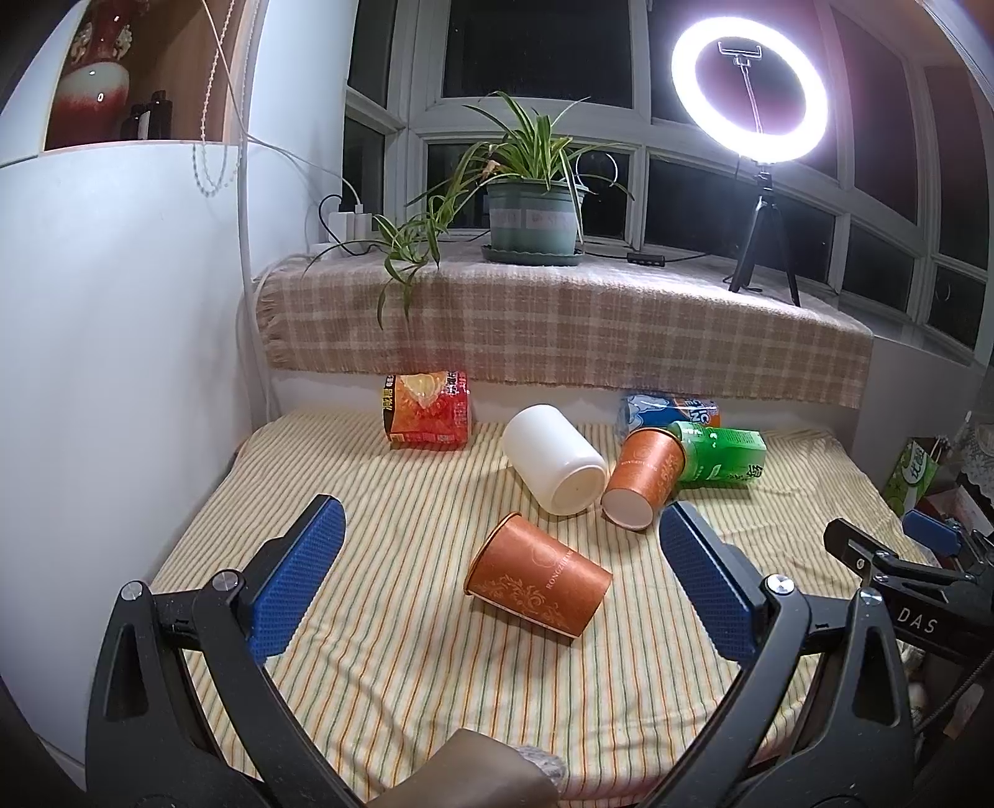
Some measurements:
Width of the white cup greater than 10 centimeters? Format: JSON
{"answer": false}
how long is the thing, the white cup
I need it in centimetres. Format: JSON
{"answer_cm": 11.4}
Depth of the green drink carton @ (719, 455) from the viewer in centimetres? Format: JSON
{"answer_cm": 36.0}
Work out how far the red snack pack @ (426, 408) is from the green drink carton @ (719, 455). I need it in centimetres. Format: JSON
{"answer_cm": 32.4}
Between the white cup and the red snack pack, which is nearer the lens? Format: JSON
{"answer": "white cup"}
